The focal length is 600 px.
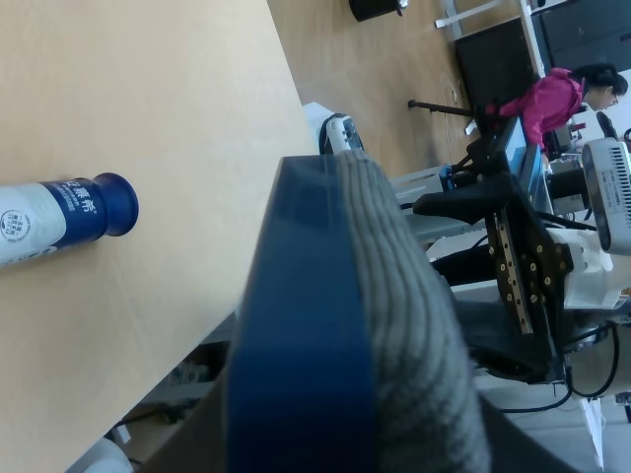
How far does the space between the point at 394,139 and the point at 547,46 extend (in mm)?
1875

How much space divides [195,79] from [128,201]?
0.235 meters

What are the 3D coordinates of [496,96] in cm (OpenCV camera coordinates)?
(143.4, -114.2, 488.8)

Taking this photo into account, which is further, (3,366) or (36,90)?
(36,90)

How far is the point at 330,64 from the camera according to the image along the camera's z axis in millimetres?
2881

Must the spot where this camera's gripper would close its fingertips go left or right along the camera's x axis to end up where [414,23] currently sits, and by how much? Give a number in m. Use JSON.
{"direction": "right", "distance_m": 0.700}

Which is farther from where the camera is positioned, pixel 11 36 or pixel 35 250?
pixel 11 36

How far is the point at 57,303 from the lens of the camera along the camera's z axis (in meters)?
0.431

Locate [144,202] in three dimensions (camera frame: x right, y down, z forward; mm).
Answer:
(-153, -31, 530)

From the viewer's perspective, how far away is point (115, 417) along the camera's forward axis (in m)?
0.458

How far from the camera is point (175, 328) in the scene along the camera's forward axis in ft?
1.750

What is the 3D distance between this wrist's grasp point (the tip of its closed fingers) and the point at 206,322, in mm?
471

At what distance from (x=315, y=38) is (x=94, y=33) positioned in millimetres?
2370

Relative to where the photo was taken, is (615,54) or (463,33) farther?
(463,33)

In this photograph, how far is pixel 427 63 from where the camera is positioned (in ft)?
15.104

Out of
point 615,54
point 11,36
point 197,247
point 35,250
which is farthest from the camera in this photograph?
point 615,54

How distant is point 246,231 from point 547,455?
60.3 cm

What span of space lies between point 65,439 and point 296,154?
1.618 feet

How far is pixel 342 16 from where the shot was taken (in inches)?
124.17

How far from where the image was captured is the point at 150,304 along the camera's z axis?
0.512m

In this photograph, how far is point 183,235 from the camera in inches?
22.43

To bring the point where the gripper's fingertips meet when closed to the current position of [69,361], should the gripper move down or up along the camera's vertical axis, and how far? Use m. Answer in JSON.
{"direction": "down", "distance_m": 0.060}

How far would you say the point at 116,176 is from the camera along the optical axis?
0.453 meters

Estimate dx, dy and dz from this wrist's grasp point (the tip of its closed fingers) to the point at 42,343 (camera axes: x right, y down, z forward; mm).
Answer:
(-192, 45, 294)

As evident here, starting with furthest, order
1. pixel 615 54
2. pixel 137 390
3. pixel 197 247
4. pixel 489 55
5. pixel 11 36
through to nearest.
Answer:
pixel 489 55 > pixel 615 54 > pixel 197 247 > pixel 137 390 > pixel 11 36

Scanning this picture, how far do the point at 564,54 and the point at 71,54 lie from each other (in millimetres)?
4748

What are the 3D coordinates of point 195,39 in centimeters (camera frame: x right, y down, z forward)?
(-13.2, -21.2, 65.1)
